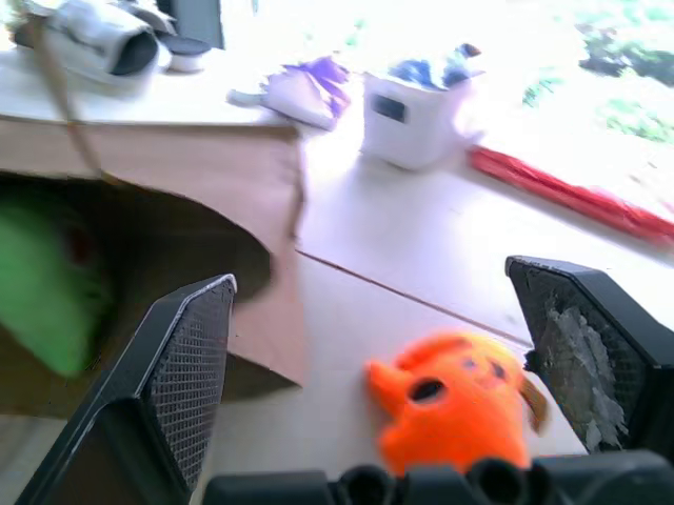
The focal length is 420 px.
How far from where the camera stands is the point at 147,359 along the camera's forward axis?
64mm

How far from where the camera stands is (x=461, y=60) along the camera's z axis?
0.421m

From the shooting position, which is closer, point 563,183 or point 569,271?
point 569,271

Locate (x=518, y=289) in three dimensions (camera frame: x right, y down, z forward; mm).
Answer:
(44, 9, 98)

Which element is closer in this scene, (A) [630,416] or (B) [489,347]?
(A) [630,416]

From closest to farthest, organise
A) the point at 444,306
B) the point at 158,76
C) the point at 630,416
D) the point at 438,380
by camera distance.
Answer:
the point at 630,416, the point at 438,380, the point at 444,306, the point at 158,76

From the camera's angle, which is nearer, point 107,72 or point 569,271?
point 569,271

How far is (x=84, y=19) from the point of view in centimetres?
51.4

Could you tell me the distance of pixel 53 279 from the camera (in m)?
0.212

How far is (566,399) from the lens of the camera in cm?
7.7

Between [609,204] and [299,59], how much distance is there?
373 millimetres

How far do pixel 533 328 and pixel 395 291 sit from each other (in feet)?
0.674

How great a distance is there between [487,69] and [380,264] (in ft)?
0.870

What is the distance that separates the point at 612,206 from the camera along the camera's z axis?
373 millimetres

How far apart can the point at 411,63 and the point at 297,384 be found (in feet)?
1.095

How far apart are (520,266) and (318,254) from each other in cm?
22.6

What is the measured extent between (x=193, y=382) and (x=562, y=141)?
1.650 ft

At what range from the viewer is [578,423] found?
0.073 metres

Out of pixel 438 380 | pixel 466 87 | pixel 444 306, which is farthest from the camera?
pixel 466 87

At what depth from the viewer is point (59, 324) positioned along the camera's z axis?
0.212 m

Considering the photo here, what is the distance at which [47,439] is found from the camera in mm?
197

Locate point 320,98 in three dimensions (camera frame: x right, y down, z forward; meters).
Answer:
(-0.013, -0.188, 0.505)

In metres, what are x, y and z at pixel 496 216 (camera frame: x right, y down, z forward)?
(0.154, -0.034, 0.387)
